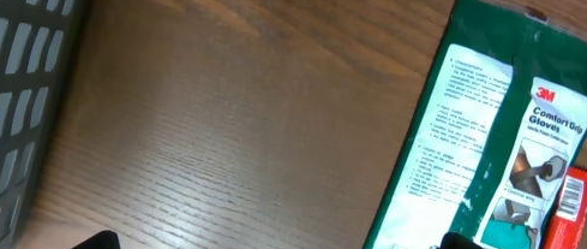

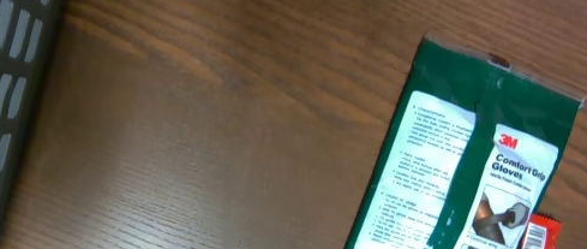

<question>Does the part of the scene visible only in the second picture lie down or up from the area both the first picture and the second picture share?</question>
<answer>Up.</answer>
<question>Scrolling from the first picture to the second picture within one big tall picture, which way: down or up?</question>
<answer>Up.</answer>
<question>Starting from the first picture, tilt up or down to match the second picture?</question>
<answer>Up.</answer>
